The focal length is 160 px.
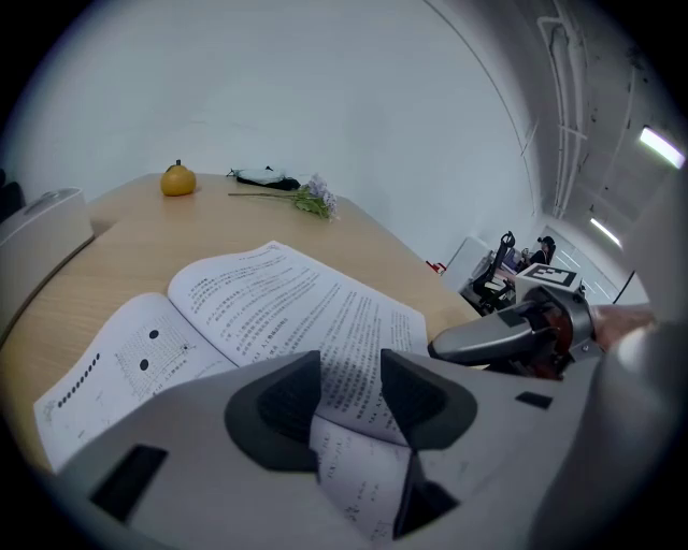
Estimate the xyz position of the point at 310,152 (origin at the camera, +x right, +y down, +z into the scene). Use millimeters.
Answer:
(-167, -551, 627)

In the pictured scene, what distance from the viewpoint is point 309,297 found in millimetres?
176

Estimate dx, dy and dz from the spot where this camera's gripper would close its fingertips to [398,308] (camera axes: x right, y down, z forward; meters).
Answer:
(0.065, -0.002, 0.113)

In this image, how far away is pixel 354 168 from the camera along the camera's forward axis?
2.455 feet

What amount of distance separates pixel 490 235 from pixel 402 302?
92.90 inches

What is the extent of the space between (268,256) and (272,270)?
3.3 centimetres

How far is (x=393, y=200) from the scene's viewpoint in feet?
3.137

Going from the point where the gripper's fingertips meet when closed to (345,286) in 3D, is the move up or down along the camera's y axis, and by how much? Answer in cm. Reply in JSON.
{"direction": "up", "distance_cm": 3.6}

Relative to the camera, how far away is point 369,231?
1.613 ft

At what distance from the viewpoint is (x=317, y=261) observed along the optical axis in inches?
10.05

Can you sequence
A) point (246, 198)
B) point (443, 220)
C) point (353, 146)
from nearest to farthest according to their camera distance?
point (246, 198) → point (353, 146) → point (443, 220)

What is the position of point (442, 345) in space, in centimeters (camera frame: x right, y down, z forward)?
(7.0, 5.3, 10.3)

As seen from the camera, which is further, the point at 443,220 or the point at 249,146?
the point at 443,220

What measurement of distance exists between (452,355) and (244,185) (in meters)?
0.695

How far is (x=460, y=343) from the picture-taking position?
9.5cm

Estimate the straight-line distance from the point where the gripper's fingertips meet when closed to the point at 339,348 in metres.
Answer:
0.035

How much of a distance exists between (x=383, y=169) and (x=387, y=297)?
845 mm

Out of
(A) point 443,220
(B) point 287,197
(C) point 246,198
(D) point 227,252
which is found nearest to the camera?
(D) point 227,252

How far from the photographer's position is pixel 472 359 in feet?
0.289

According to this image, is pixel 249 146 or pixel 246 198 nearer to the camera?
pixel 246 198

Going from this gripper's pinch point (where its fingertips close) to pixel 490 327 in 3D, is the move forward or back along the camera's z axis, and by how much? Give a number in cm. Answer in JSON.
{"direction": "back", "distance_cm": 2.1}

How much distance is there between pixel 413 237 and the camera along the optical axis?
1.223 meters

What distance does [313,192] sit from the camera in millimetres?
418

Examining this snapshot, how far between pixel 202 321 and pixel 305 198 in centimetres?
40.8

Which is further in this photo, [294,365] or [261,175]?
[261,175]

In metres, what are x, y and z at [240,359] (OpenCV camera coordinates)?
(-0.077, 0.062, 0.096)

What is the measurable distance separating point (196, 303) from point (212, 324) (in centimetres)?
2.8
